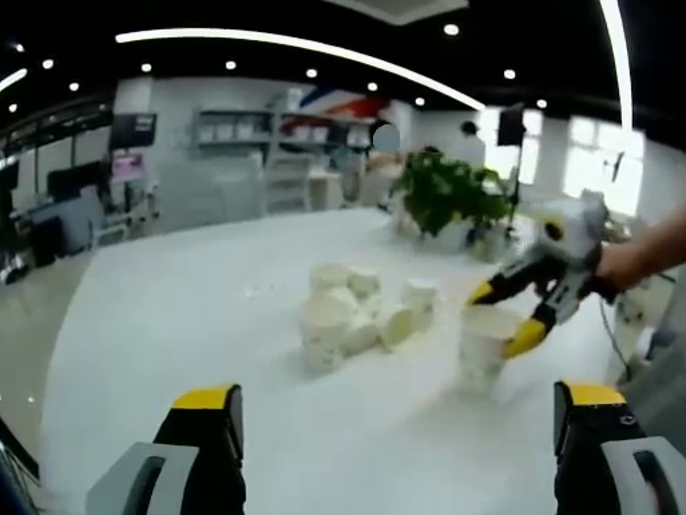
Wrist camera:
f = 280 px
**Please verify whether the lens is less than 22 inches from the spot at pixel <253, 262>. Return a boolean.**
False

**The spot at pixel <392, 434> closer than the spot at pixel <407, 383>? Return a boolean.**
True

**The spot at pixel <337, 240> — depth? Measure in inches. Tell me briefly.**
Around 36 inches.

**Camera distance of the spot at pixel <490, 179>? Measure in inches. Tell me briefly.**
29 inches.

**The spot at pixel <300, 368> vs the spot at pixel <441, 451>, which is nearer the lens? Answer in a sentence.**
Pretty sure it's the spot at pixel <441, 451>.

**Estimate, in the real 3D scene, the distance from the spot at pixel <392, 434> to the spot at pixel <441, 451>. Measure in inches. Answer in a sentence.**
It comes to 2 inches.

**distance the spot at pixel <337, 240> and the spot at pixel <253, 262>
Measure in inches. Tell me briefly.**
Around 12 inches, point to point.

